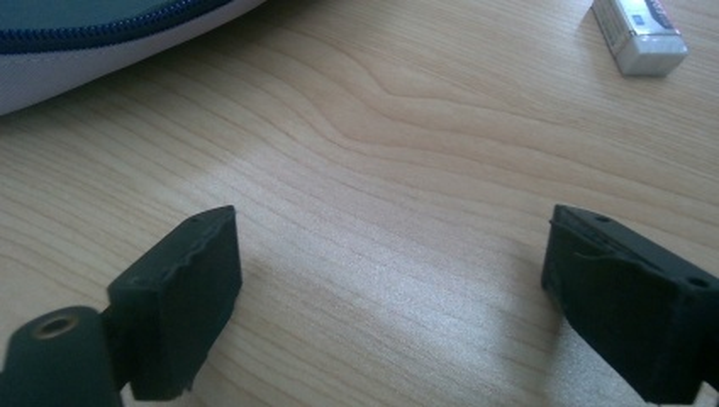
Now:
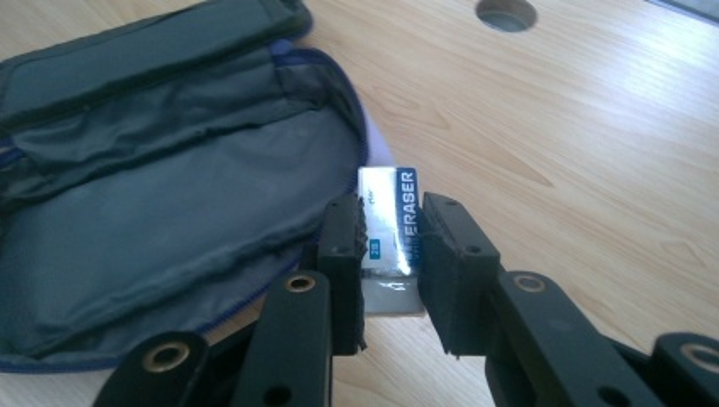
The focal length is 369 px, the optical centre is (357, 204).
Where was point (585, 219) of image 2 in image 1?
out of view
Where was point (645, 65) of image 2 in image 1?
out of view
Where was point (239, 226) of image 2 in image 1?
out of view
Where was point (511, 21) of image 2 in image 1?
out of view
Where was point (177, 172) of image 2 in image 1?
out of view
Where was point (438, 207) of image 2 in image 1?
on the gripper
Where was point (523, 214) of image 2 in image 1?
out of view
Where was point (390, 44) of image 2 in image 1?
out of view
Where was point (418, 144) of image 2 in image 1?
out of view
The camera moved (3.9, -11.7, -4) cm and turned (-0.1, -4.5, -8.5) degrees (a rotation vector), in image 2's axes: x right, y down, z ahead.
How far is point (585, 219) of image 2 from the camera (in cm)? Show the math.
Same point in image 1: out of view, so can't triangulate
Depth by eye: about 20.8 cm
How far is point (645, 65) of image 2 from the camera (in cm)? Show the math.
Same point in image 1: out of view, so can't triangulate
Depth by eye: about 26.7 cm
